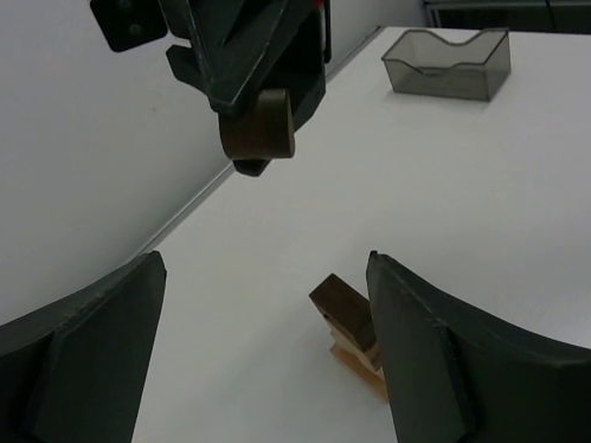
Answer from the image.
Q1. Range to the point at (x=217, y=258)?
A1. 634 millimetres.

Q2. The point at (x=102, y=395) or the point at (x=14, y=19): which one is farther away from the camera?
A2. The point at (x=14, y=19).

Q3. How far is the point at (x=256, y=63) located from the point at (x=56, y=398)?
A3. 149 millimetres.

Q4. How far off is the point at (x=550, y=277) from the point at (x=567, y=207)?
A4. 87 millimetres.

